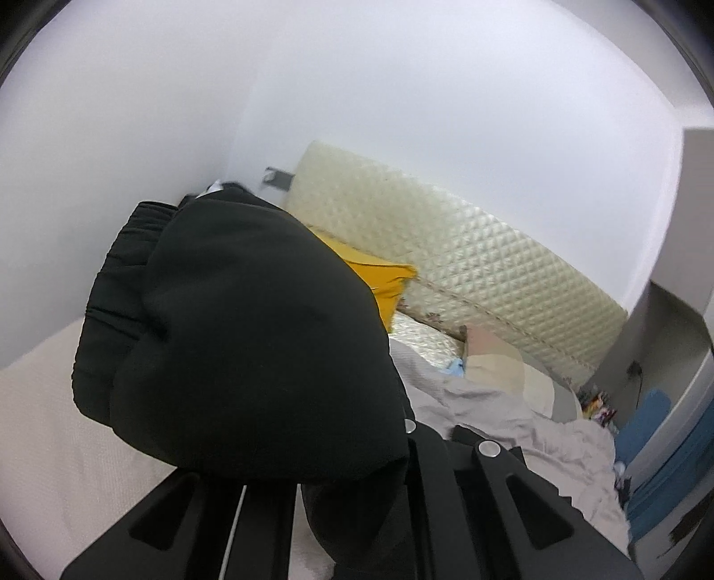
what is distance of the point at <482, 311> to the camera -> I'd say 104.8 centimetres.
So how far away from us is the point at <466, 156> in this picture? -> That's 94.6 centimetres.
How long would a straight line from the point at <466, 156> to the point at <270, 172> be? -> roughly 89.3 centimetres
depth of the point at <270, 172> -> 118.9 centimetres.
